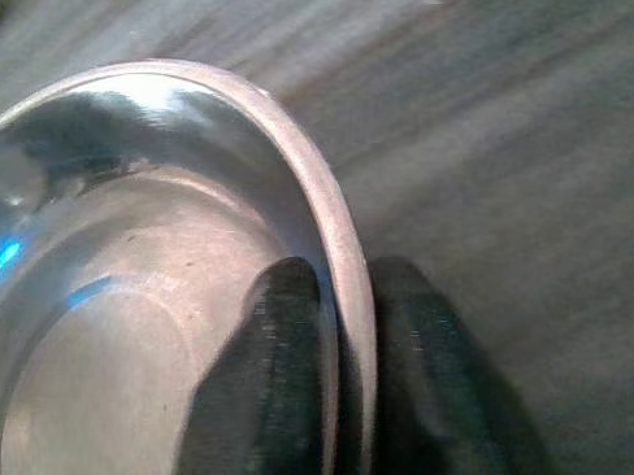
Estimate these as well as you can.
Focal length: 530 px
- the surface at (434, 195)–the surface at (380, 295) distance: 0.05 meters
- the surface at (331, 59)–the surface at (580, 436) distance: 0.13 meters
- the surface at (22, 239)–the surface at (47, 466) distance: 0.07 meters
